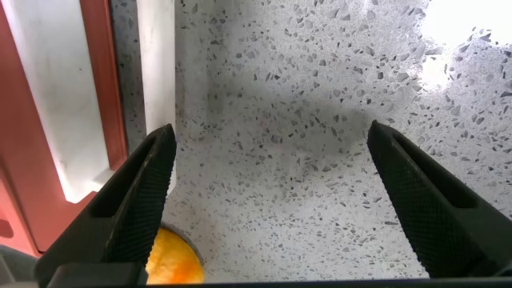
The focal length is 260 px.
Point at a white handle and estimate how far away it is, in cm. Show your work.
Position in the image: (156, 65)
Opposite edges: (142, 66), (175, 65)
Size in the image = √((175 - 142)² + (66 - 65)²) = 33 px
Real size ≈ 1.7 cm
Depth = focal length · real size / size in the image = 260 · 1.7 / 33 = 13.4 cm
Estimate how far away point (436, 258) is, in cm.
7.9
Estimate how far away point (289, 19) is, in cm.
12.4
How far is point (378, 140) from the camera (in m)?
0.112
